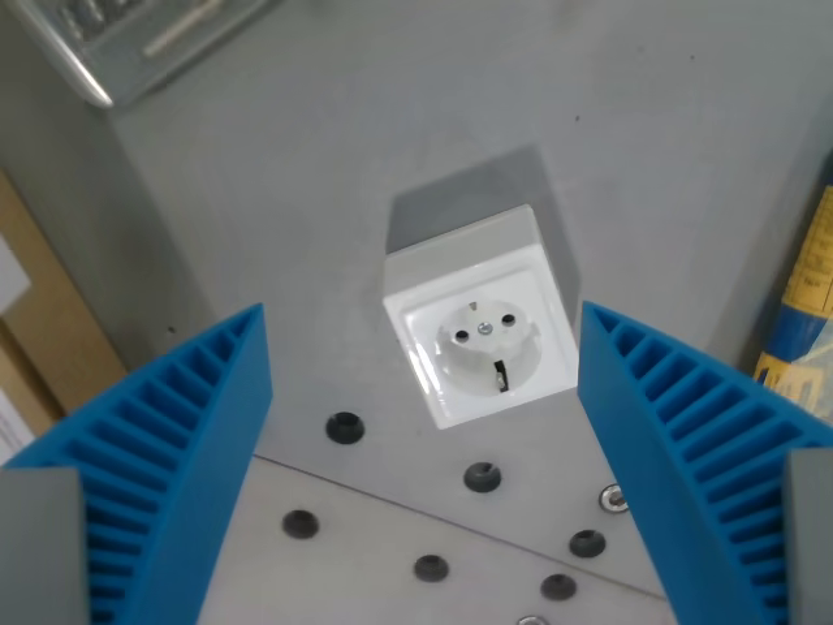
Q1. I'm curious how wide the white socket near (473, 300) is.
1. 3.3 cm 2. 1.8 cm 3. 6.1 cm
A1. 3.

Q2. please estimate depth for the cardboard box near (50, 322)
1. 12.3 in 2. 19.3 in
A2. 1.

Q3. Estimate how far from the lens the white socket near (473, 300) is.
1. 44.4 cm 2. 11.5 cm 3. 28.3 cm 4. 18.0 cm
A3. 3.

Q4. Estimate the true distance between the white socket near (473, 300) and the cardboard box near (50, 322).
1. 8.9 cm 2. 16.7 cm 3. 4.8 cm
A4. 2.

